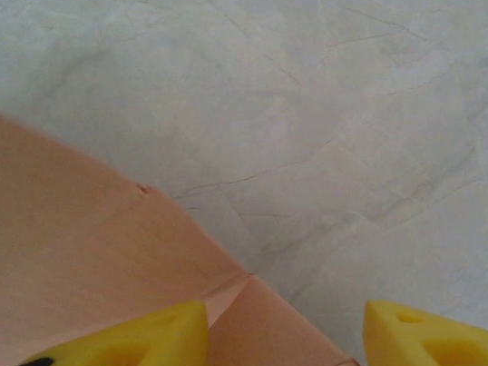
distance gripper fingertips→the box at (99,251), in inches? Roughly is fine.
~3 inches
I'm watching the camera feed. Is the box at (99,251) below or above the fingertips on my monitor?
above
